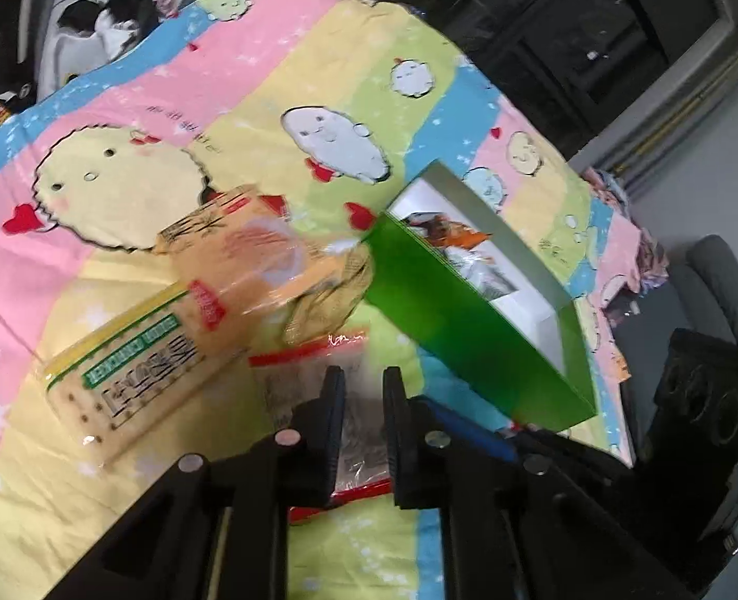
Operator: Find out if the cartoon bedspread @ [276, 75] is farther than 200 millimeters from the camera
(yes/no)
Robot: Yes
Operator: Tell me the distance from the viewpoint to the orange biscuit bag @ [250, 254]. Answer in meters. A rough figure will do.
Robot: About 0.15 meters
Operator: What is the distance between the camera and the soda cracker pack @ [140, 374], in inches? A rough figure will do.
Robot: About 5 inches
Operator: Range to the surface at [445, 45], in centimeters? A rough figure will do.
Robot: About 44 centimeters
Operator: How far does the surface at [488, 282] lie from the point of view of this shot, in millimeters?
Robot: About 275 millimeters
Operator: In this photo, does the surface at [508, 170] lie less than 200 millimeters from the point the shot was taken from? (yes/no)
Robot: No
